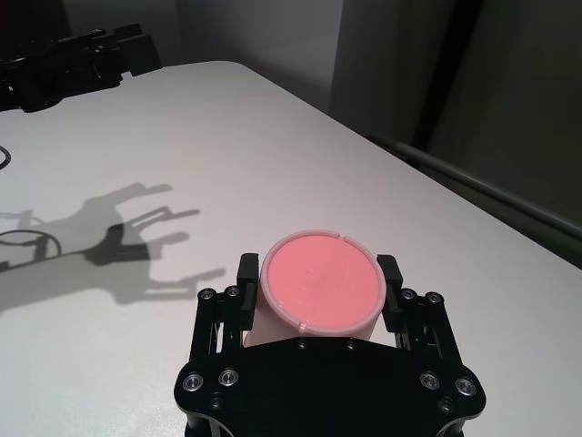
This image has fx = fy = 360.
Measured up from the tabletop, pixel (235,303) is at 0.107 m.
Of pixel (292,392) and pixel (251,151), pixel (251,151) is lower.
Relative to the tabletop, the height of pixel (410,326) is 0.110 m.
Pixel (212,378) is 0.127 m above the tabletop.
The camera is 0.232 m above the tabletop.
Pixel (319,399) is 0.131 m above the tabletop.
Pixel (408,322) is 0.110 m above the tabletop.
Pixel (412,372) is 0.130 m above the tabletop.
